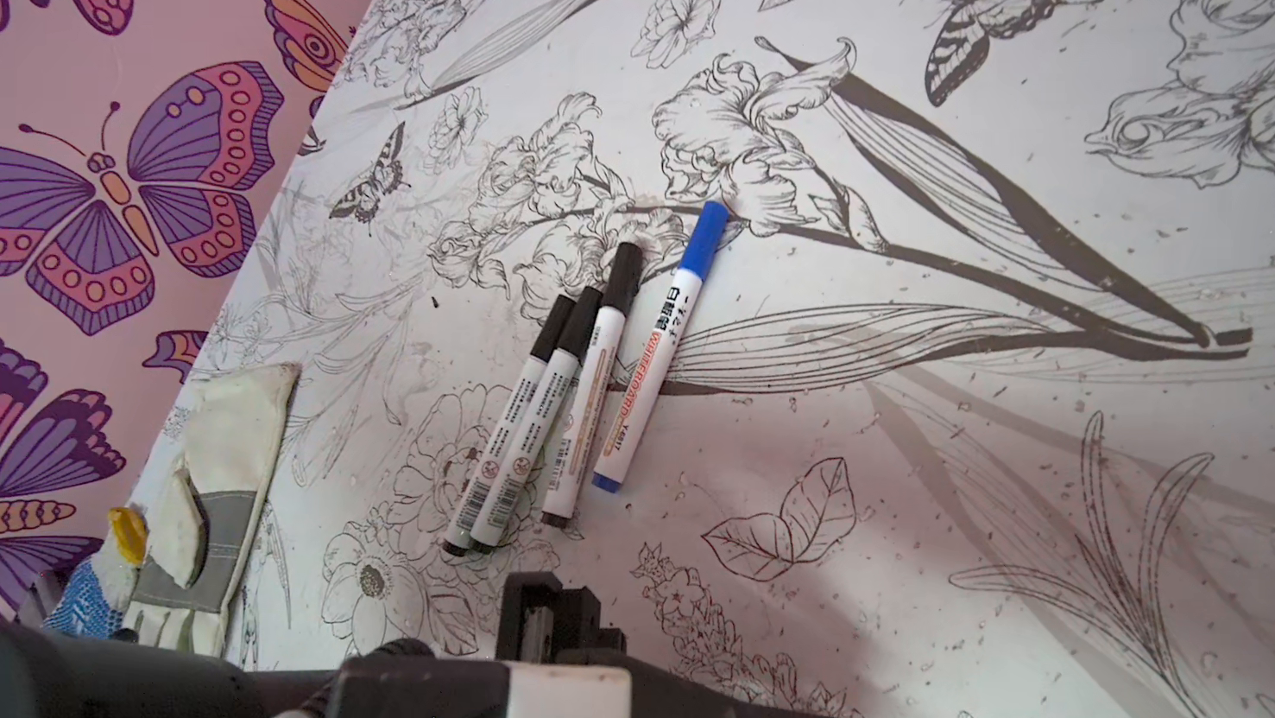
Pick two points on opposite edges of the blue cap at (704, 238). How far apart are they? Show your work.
Physical size ≈ 3.4 cm
Opposite edges: (691, 272), (719, 203)
Size in the image = √((719 − 691)² + (272 − 203)²) = 74 px
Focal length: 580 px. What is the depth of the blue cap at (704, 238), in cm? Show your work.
Depth = focal length × physical size ÷ size in the image = 580 × 3.4 ÷ 74 = 26.6 cm
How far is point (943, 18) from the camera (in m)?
0.259
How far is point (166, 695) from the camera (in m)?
0.130
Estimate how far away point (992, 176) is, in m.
0.232
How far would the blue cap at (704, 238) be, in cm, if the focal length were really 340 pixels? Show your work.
Depth = focal length × physical size ÷ size in the image = 340 × 3.4 ÷ 74 = 15.6 cm
